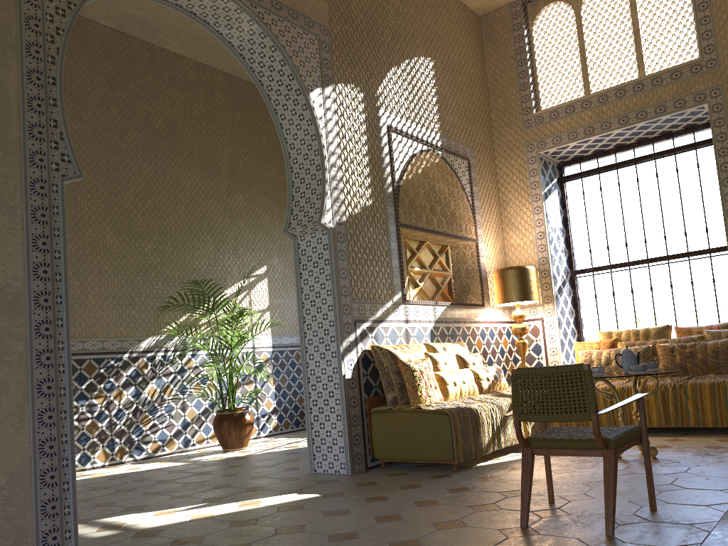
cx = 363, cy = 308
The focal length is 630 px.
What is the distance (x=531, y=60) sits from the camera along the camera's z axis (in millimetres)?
11924

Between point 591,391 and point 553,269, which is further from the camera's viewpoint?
point 553,269

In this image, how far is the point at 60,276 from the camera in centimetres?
527

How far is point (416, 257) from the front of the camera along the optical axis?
9995 mm

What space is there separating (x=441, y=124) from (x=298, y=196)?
11.6 ft

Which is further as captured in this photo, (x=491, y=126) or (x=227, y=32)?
(x=491, y=126)

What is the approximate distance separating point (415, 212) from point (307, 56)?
280 cm

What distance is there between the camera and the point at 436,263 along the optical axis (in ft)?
34.3

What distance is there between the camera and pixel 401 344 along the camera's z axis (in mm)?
8969

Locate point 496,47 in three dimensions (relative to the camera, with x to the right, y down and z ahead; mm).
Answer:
(2566, -5035, 12183)

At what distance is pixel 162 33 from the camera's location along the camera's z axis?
12.1m

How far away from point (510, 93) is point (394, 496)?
860 cm

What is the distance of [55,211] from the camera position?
17.4 ft

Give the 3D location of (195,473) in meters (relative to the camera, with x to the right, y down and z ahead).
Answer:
(-2.43, 2.38, 9.08)

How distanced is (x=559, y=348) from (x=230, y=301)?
637cm

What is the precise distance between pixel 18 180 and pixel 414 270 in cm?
603

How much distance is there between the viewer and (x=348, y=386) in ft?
26.1

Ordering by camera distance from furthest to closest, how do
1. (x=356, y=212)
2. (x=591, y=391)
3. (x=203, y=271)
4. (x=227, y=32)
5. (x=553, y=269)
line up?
(x=203, y=271) → (x=553, y=269) → (x=356, y=212) → (x=227, y=32) → (x=591, y=391)

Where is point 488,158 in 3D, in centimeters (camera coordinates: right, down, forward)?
(237, -284, 1193)

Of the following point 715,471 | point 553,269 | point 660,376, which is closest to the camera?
point 715,471

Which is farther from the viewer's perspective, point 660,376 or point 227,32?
point 660,376

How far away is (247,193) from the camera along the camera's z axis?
45.5 ft

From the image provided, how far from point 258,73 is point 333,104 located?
1040mm
